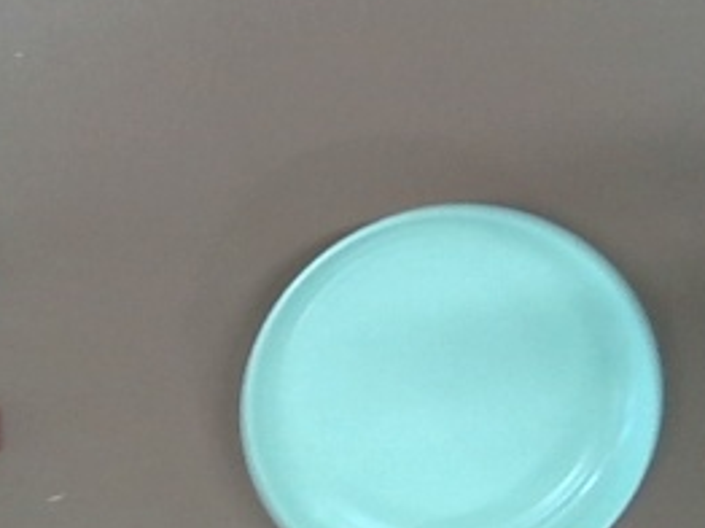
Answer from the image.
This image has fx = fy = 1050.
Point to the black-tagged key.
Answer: No black-tagged key visible.
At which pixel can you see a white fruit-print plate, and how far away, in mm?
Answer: No white fruit-print plate in this image.
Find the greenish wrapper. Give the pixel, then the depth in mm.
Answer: Not in this picture.
